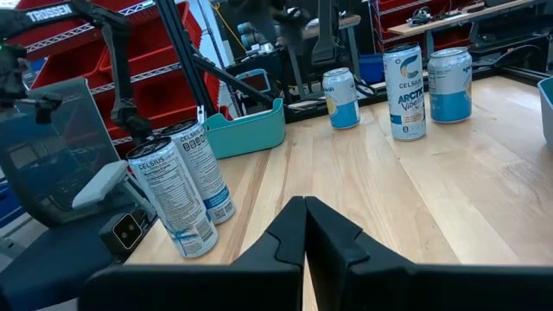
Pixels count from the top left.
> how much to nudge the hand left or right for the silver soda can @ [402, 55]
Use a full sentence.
The lateral move that lines the hand up with the silver soda can @ [402, 55] is 18.2cm to the right.
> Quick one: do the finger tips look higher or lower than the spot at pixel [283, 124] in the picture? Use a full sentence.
The finger tips are lower in the picture.
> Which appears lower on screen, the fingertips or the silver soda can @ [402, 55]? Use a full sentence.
The fingertips are lower in the 2D image.
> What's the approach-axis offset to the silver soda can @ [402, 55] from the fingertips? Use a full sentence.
The approach-axis offset between the TCP and the silver soda can @ [402, 55] is 36.4cm.
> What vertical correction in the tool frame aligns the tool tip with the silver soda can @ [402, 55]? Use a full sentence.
In the eye-in-hand camera, the up/down gap between the gripper's aim and the silver soda can @ [402, 55] is 5.2cm up.
